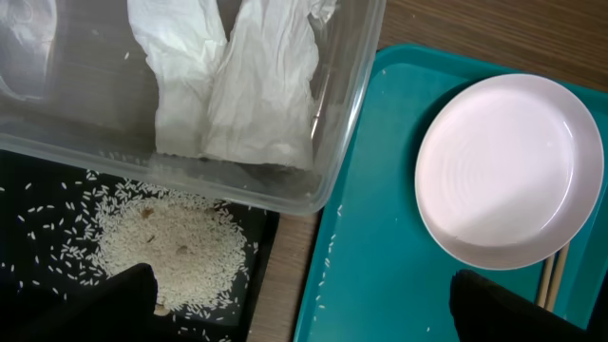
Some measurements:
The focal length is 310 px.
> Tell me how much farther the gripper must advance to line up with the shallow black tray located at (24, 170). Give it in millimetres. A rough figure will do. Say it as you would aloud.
one hundred seventy-eight millimetres
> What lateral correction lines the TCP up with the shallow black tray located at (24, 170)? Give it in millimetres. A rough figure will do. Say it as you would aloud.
left: two hundred fifty-five millimetres
